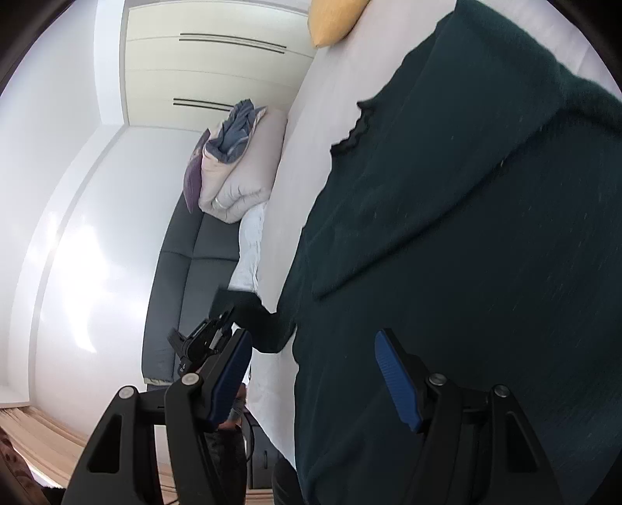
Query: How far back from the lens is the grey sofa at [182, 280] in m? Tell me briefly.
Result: Its depth is about 1.46 m.
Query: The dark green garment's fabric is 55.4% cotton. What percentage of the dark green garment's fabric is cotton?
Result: 55.4%
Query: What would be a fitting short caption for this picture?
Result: Grippers handling a dark garment on a bed
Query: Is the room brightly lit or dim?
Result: Brightly lit
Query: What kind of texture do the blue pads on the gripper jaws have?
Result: Fine parallel ridges
